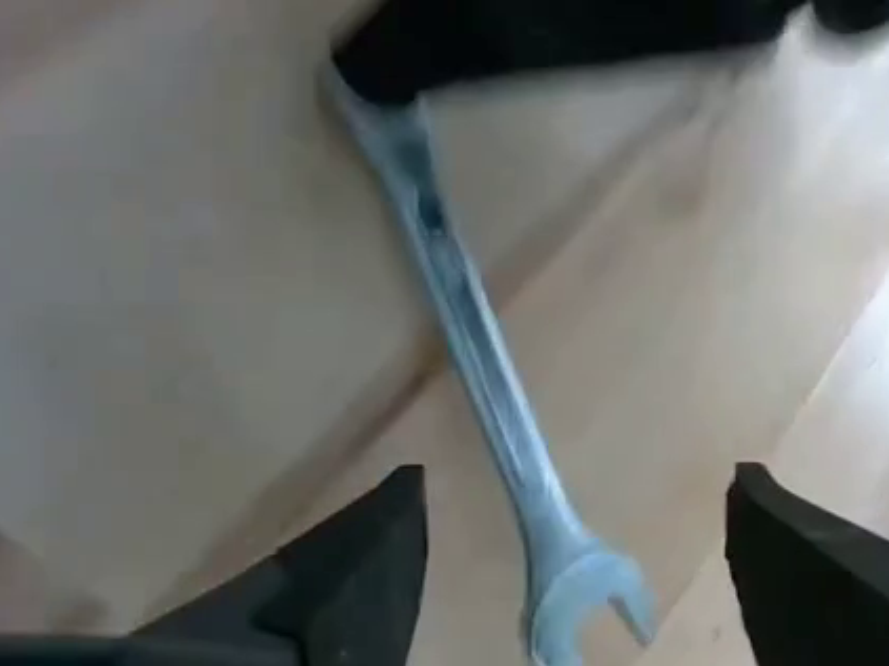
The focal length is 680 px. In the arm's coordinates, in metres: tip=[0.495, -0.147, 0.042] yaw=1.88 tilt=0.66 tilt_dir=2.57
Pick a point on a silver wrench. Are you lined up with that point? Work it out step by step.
Silver wrench: at (484, 379)
Going straight down, the gripper lands at: (460, 482)
Offset right in the picture ~ 0.005 m
Offset up in the picture ~ 0.023 m
Picture right, in the arm's axes = (cos(yaw), sin(yaw)) = (cos(1.88), sin(1.88)) = (-0.304, 0.953)
Picture up, in the arm's axes = (-sin(yaw), cos(yaw)) = (-0.953, -0.304)
Move = offset right * picture right + offset up * picture up = 0.005 * (-0.304, 0.953) + 0.023 * (-0.953, -0.304) = (-0.023, -0.002) m
Target = tip + move = (0.495, -0.147) + (-0.023, -0.002) = (0.472, -0.149) m
Length of the move = sqrt((-0.023)**2 + (-0.002)**2) = 0.023 m
Lined up (within 0.02 m)? 0.023 >= 0.02, so no
